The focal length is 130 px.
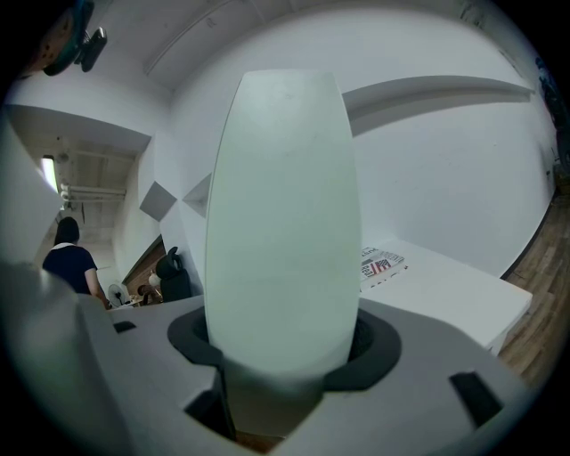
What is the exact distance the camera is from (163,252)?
127.8 cm

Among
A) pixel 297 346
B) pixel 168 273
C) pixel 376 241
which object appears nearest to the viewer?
pixel 297 346

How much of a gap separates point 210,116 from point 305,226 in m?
1.116

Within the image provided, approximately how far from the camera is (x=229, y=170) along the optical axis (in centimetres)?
6.2

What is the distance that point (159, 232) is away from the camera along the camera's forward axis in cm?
104.8

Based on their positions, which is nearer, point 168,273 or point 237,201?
point 237,201

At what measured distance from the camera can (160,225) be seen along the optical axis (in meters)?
0.917

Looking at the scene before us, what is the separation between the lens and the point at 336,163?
0.063 meters

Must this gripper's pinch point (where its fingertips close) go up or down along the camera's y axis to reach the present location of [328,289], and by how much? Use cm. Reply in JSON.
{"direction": "up", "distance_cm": 2.4}

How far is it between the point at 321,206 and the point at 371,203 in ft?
2.206

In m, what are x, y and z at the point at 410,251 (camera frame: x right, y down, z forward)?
(0.461, 0.096, 0.388)

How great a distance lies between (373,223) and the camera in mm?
591

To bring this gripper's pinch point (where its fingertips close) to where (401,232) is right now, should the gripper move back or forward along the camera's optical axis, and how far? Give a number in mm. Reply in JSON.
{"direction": "forward", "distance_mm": 438}

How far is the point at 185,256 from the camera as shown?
0.785 metres

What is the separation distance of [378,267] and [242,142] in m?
0.457

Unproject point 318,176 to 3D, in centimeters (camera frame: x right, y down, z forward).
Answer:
(1.6, -2.4, 6.2)

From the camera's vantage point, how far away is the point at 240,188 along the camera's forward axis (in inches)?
2.41

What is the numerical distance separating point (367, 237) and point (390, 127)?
24.01 inches

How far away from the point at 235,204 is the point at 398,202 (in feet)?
2.490

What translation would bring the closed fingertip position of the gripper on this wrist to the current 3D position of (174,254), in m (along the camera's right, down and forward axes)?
(-0.738, 0.139, 0.637)

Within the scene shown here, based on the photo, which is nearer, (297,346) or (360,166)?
(297,346)

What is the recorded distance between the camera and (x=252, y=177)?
0.202 ft

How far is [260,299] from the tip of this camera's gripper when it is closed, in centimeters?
5.3

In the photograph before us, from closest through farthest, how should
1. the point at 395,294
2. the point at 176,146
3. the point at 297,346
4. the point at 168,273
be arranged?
the point at 297,346 < the point at 395,294 < the point at 168,273 < the point at 176,146

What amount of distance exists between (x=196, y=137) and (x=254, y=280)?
1125mm

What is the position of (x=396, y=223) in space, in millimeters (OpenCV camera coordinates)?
(546, -8, 551)

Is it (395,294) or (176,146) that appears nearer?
(395,294)
